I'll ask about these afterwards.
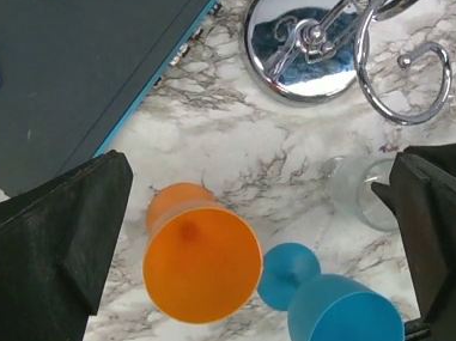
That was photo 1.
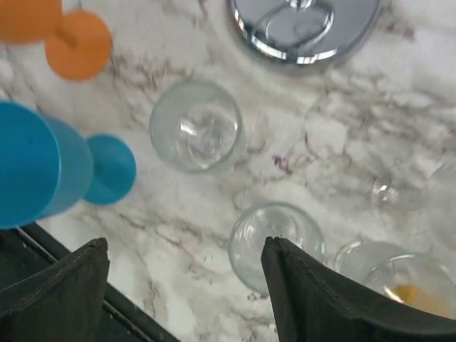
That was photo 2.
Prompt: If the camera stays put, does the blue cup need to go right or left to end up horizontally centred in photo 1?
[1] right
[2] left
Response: [2]

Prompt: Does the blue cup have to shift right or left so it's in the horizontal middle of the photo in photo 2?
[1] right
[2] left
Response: [1]

